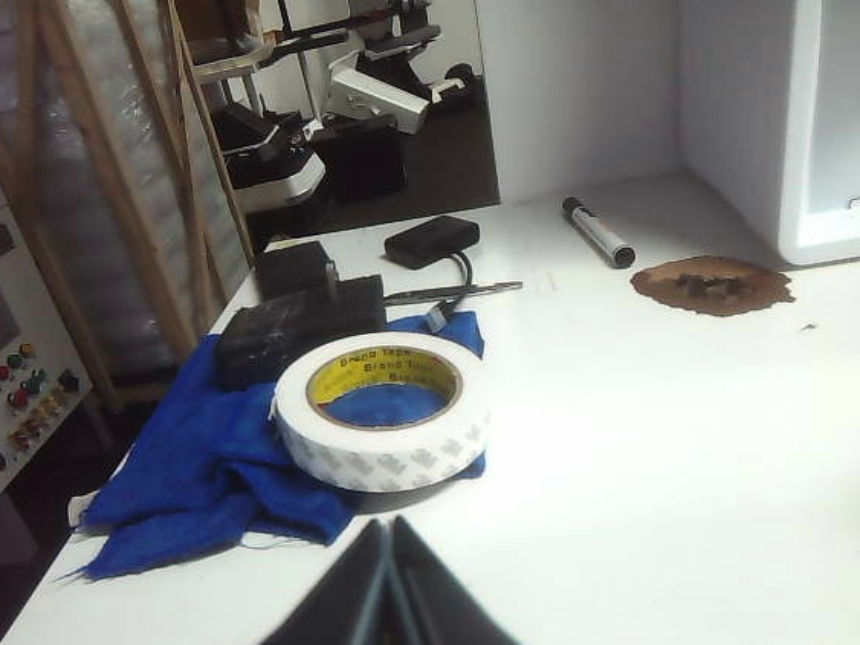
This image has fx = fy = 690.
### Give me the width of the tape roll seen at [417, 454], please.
About 10.8 cm, judging by the image.

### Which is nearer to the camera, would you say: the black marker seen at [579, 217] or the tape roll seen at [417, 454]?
Should be the tape roll.

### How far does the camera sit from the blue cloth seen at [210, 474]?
The depth is 38.3 cm.

